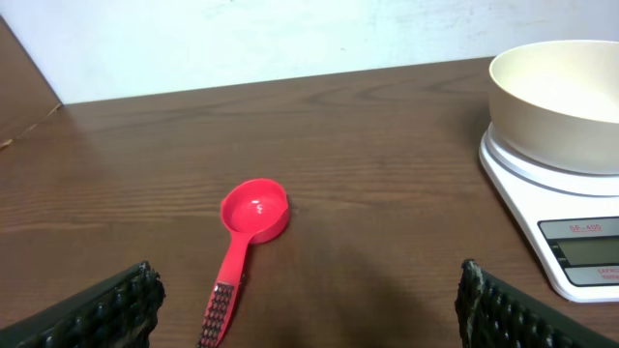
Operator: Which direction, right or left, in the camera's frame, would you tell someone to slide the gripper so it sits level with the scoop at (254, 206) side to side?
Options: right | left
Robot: left
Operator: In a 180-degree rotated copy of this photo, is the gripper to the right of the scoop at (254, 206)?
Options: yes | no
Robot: no
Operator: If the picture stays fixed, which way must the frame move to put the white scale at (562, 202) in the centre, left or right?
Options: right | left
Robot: right
